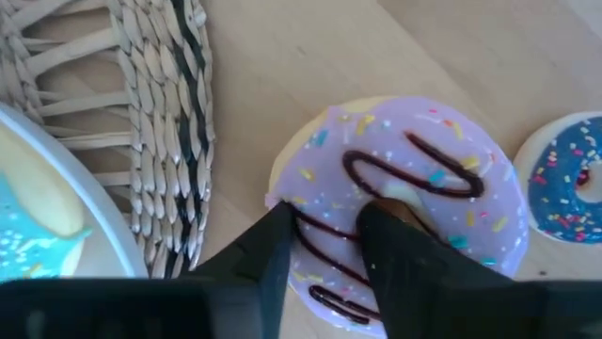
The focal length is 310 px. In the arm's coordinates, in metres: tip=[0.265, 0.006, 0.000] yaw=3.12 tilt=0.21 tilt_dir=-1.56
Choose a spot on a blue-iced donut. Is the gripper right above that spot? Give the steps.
Blue-iced donut: pixel (574, 179)
Going straight down, the gripper lands at: (329, 219)
Gap right in the image ≈ 0.088 m
Gap up in the image ≈ 0.015 m
Image right, in the arm's axes = (cos(yaw), sin(yaw)) = (cos(3.12), sin(3.12)) = (-1.000, 0.022)
Image up, in the arm's axes = (-sin(yaw), cos(yaw)) = (-0.022, -1.000)
Move = gap right · image right + gap up · image up = 0.088 · (-1.000, 0.022) + 0.015 · (-0.022, -1.000) = (-0.088, -0.013) m
New position = tip + move = (0.265, 0.006) + (-0.088, -0.013) = (0.177, -0.007) m
Distance to move = √((-0.088)² + (-0.013)²) = 0.089 m
Lined up (within 0.02 m)? 0.089 ≥ 0.02, so no
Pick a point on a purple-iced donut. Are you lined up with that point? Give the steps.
Purple-iced donut: pixel (404, 188)
Going straight down, the gripper lands at: (329, 219)
Gap right in the image ≈ 0.021 m
Gap up in the image ≈ 0.014 m
Image right, in the arm's axes = (cos(yaw), sin(yaw)) = (cos(3.12), sin(3.12)) = (-1.000, 0.022)
Image up, in the arm's axes = (-sin(yaw), cos(yaw)) = (-0.022, -1.000)
Move = gap right · image right + gap up · image up = 0.021 · (-1.000, 0.022) + 0.014 · (-0.022, -1.000) = (-0.021, -0.014) m
New position = tip + move = (0.265, 0.006) + (-0.021, -0.014) = (0.244, -0.008) m
Distance to move = √((-0.021)² + (-0.014)²) = 0.025 m
Lined up (within 0.02 m)? 0.025 ≥ 0.02, so no
